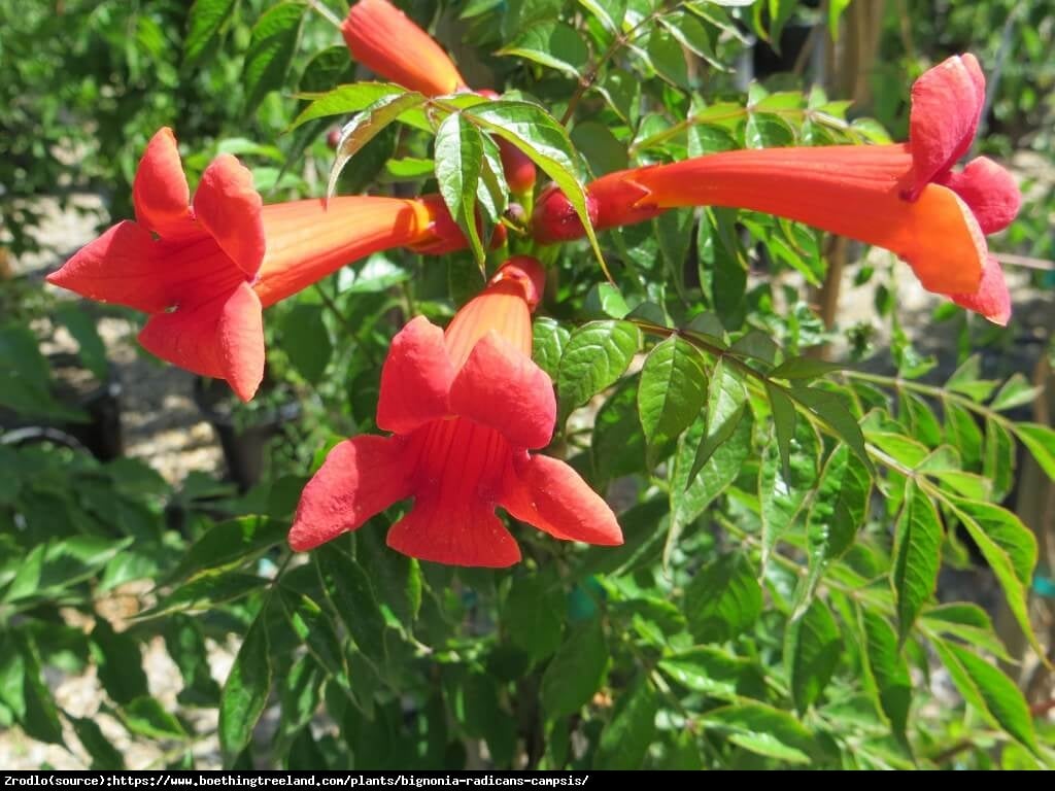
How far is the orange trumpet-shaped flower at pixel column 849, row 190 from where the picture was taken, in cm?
23.6 cm
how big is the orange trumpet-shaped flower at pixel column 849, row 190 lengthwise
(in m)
0.080 m
